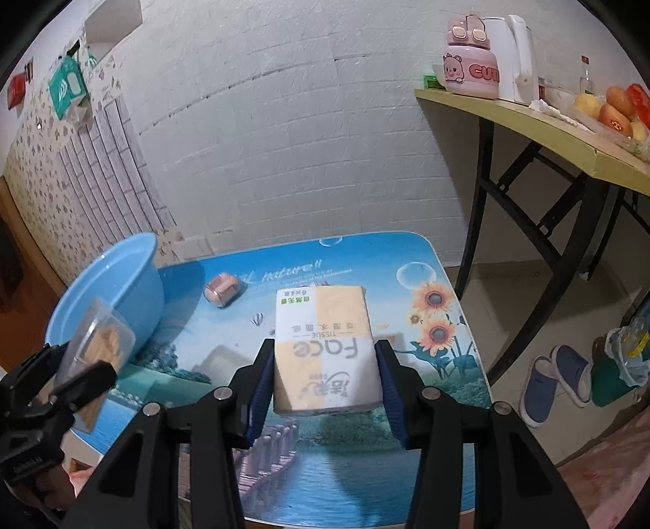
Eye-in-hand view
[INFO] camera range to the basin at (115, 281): 35 centimetres
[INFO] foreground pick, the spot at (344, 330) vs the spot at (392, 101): the spot at (344, 330)
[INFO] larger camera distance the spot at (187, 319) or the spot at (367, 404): the spot at (187, 319)
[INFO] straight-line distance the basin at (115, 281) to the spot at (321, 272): 39 centimetres
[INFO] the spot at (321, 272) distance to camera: 33 centimetres
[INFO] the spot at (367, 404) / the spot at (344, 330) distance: 4 centimetres
